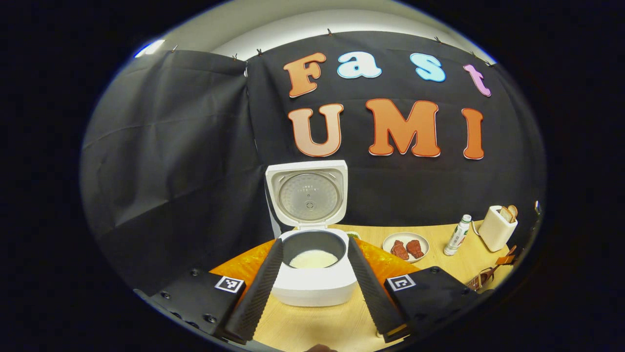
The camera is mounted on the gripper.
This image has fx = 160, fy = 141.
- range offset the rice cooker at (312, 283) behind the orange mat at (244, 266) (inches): 7.0
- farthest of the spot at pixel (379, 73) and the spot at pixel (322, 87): spot at pixel (322, 87)
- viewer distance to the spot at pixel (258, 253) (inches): 4.5
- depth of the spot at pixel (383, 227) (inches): 27.3
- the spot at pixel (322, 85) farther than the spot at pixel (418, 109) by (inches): 7.5
